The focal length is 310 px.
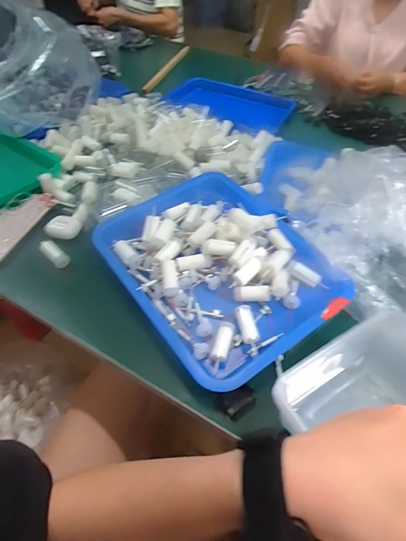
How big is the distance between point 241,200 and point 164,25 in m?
1.246

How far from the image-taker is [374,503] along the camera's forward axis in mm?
137

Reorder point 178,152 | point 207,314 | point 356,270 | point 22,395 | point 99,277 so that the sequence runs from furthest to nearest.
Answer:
point 22,395 → point 178,152 → point 99,277 → point 356,270 → point 207,314

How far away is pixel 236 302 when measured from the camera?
0.436 meters

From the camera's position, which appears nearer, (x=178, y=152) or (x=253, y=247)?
(x=253, y=247)

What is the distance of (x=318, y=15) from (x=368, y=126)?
1.985 feet

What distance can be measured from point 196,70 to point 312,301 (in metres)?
0.989

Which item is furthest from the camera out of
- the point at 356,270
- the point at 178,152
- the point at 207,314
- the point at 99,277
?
the point at 178,152

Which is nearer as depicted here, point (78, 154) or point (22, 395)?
point (78, 154)

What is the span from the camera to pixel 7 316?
1095 millimetres

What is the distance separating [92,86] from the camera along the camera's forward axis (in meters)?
0.718

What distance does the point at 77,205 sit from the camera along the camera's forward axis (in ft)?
1.788

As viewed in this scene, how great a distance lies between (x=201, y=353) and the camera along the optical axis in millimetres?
386

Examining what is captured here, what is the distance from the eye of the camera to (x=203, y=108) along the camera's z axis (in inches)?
25.51

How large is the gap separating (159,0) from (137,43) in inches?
7.58

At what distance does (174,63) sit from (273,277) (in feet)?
3.069

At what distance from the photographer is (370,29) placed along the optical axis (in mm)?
1071

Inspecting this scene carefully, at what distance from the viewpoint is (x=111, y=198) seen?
1.829 feet

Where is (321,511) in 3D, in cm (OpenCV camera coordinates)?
(5.2, 10.7, 13.9)

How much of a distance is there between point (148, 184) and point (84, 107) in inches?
12.22

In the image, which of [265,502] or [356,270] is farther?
[356,270]

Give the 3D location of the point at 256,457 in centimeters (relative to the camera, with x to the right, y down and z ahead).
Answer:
(2.7, 9.5, 15.9)

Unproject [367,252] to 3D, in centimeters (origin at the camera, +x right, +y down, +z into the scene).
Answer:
(25.2, -2.7, 48.2)
